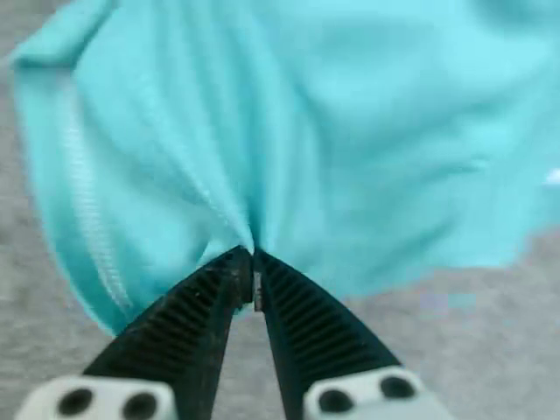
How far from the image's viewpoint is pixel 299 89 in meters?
0.132

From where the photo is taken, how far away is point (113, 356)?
0.085 m

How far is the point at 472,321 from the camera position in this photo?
0.697ft

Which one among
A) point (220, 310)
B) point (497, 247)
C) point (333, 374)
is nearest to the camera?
point (333, 374)

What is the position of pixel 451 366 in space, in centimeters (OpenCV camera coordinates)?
(9.9, 9.1, 22.3)

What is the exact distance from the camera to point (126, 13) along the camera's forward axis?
0.111 m

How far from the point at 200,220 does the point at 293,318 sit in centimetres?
5.4

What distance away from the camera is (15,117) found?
4.46 inches

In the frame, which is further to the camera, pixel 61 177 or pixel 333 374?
pixel 61 177

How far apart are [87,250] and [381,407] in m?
0.103

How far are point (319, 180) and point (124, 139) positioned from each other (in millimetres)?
69

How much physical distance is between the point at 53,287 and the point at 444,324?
0.181 meters

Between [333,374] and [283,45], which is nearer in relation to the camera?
[333,374]

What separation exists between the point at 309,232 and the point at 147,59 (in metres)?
0.082

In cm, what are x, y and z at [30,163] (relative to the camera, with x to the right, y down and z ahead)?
(-7.2, -1.2, 11.8)

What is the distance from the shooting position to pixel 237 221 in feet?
0.452

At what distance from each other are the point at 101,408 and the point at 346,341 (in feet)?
0.169

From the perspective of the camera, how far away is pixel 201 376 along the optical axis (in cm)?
8.7

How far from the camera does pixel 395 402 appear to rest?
0.236ft

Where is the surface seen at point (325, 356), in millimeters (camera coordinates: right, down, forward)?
(11, 33, 87)

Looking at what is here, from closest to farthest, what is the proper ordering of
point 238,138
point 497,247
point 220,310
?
point 220,310 < point 238,138 < point 497,247

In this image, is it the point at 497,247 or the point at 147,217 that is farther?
the point at 497,247

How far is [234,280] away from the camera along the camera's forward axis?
0.387 ft
